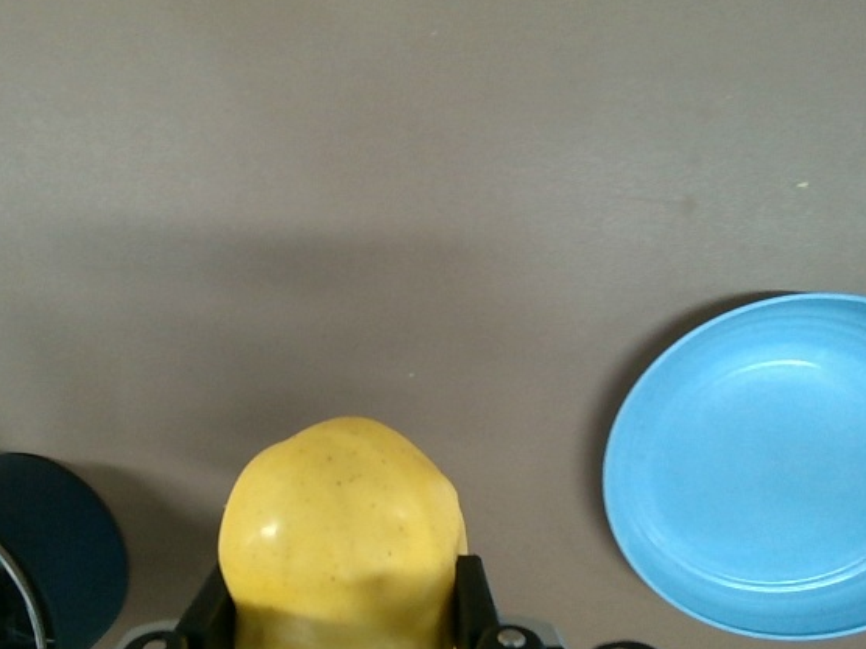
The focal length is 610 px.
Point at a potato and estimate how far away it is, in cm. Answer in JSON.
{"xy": [340, 556], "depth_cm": 12.1}
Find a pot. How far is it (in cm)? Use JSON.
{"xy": [3, 556], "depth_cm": 33.2}
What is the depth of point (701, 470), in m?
0.341
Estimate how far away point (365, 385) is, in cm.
37.2
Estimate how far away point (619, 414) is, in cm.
32.8
